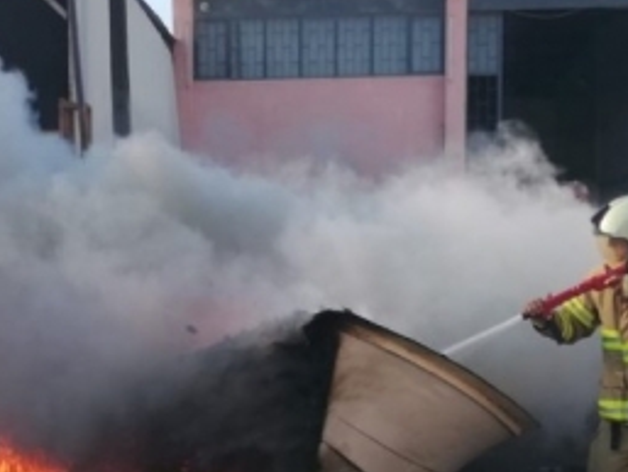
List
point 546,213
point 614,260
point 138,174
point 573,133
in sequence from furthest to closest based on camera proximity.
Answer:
point 573,133 > point 546,213 > point 138,174 > point 614,260

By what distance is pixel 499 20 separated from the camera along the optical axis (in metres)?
17.9

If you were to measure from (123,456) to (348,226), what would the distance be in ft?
7.28

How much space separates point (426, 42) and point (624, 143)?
6748 millimetres

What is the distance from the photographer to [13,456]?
5.96m

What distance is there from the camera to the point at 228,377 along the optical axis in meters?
5.74

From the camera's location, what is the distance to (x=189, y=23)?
1736cm

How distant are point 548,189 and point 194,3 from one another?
878 cm

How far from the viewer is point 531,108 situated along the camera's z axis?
24.4 metres

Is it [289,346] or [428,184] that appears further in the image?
[428,184]

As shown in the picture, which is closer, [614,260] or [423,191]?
[614,260]

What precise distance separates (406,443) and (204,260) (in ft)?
4.89

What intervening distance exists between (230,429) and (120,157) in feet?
6.03

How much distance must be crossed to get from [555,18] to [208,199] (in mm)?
13647

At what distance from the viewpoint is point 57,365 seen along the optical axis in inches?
225

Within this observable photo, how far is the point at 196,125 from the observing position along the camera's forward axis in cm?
1733

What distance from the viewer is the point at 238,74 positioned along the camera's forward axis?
1754 cm

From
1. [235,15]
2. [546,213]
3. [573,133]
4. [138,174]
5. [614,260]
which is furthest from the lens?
[573,133]

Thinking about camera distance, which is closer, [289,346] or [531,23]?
[289,346]

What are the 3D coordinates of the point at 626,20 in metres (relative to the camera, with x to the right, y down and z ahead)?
(5.23, -3.64, 20.24)

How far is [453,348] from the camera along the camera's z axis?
644cm

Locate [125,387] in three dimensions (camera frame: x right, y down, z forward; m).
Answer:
(-0.96, 0.77, 5.81)

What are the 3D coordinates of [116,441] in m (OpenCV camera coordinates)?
(-1.02, 1.06, 5.91)
